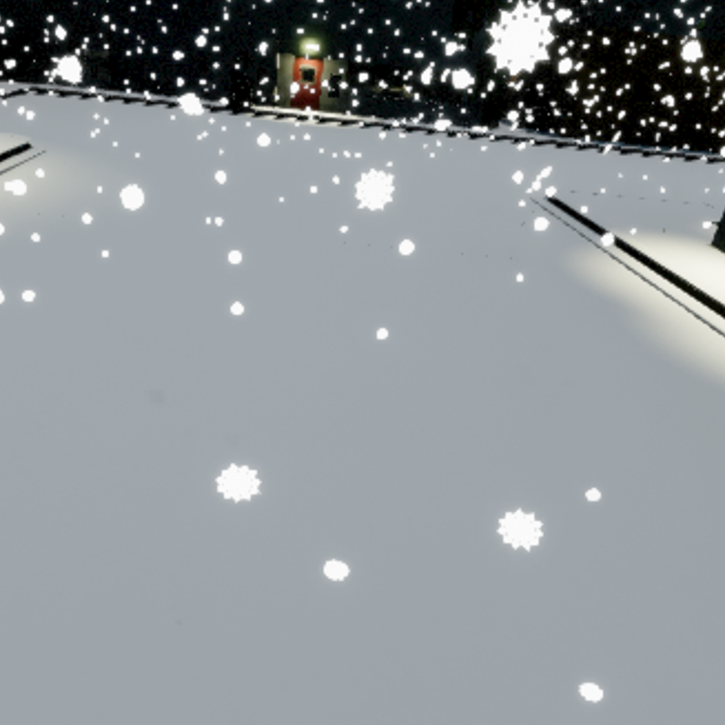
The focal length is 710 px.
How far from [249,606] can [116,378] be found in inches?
165

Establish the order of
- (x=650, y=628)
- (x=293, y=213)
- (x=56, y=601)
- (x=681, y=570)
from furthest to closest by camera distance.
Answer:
(x=293, y=213) → (x=681, y=570) → (x=650, y=628) → (x=56, y=601)

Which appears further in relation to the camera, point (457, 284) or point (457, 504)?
point (457, 284)

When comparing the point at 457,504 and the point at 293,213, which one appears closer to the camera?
the point at 457,504

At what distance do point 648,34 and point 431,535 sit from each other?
4040cm

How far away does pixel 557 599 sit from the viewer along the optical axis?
220 inches

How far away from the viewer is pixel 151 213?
1594 cm

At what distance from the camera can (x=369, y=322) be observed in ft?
36.6

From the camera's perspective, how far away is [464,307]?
1249 cm

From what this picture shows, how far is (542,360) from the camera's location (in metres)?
10.6

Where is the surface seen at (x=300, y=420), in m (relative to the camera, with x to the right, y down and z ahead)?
(-0.71, 0.68, 7.88)

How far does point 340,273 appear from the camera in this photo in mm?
13422

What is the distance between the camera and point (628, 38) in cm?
4009

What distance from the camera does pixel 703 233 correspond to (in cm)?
1980

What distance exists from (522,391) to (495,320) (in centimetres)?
278

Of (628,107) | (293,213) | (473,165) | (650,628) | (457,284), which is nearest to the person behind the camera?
(650,628)

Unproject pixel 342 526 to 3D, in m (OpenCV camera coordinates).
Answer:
(-0.18, 1.46, 6.09)

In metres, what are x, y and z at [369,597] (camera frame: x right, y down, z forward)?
(0.05, 1.83, 5.28)

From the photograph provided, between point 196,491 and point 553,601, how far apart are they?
3.21 meters

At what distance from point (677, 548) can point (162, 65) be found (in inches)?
1499

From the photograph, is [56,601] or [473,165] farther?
[473,165]

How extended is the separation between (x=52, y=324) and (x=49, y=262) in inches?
115

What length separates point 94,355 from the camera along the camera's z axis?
872 centimetres
